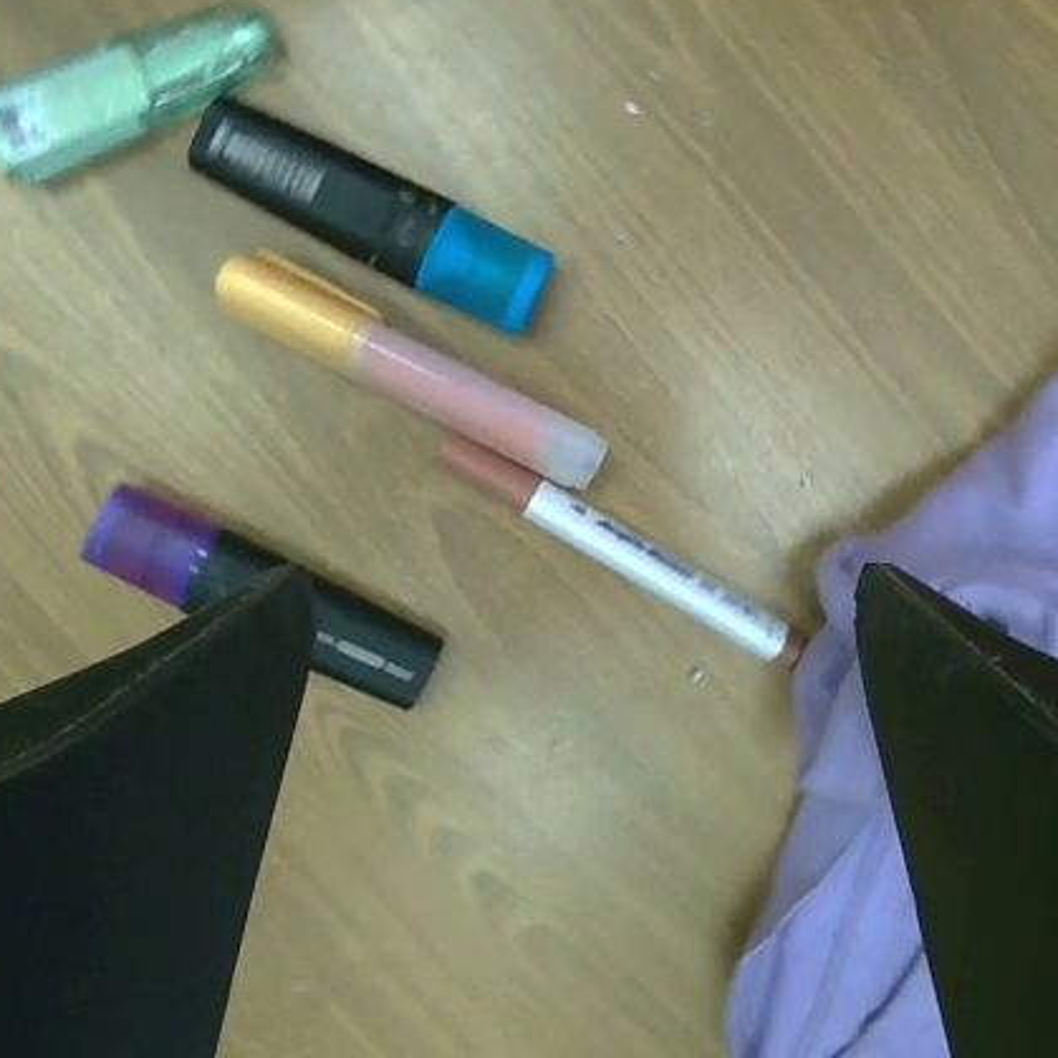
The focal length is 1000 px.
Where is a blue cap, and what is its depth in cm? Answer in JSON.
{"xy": [481, 268], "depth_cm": 27.5}
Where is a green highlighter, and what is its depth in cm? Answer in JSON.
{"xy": [49, 122], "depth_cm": 27.0}
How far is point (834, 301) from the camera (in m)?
0.296
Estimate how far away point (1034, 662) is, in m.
0.102
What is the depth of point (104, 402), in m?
0.292
